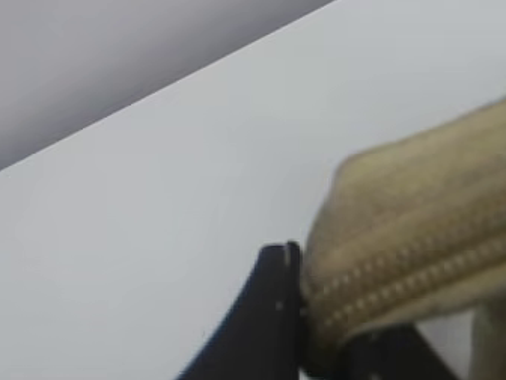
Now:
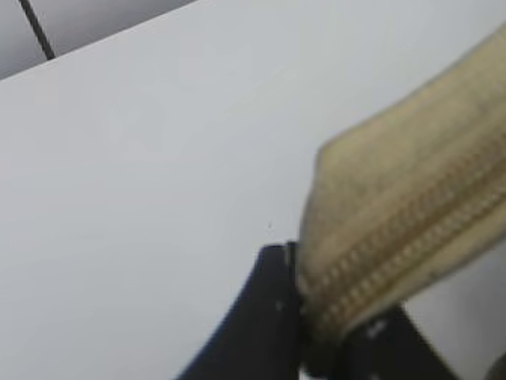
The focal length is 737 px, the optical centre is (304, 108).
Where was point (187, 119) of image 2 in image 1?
[114, 232]
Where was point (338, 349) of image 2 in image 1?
on the gripper
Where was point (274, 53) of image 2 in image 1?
[200, 155]
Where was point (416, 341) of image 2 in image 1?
on the gripper
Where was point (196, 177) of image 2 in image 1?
[125, 291]
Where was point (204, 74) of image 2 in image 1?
[129, 183]
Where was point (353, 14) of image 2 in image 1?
[275, 109]
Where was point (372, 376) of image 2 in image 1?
on the gripper
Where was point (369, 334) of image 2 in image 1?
on the gripper
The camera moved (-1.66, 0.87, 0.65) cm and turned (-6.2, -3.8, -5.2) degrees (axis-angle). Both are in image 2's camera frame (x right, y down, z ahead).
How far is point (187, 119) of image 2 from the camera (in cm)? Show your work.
Match in image 1: (114, 232)
Lens distortion: small
Without the rotation = (114, 232) rotated by (6.2, 3.8, 5.2) degrees = (161, 135)
Disparity in x = 161 − 187 = -26 px
Pixels from centre = 161 − 304 = -143 px
Depth = (focal length × move right − pixels from centre × move ahead) ÷ disparity = (737 × (-1.66) − (-143) × 0.65) ÷ (-26) = (-1223.42 − (-92.95)) ÷ (-26) = -1130.47 ÷ (-26) = 43.5 cm
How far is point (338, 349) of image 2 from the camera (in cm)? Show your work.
Match in image 1: it moves with the camera, so can't triangulate
Depth ≈ 9.1 cm
